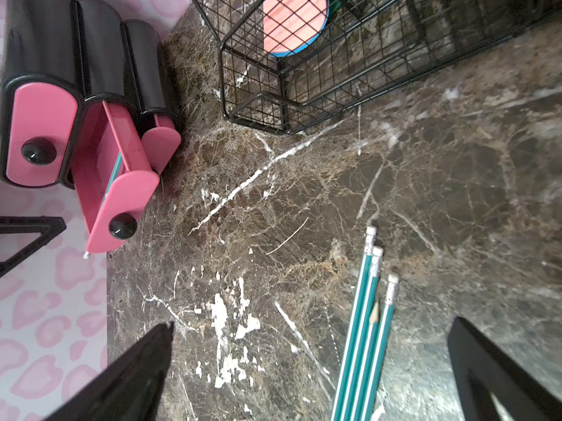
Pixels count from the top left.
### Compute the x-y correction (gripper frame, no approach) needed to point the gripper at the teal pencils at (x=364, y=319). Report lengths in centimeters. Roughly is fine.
right 5cm and down 8cm

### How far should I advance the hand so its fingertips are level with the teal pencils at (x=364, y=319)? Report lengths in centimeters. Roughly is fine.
7cm

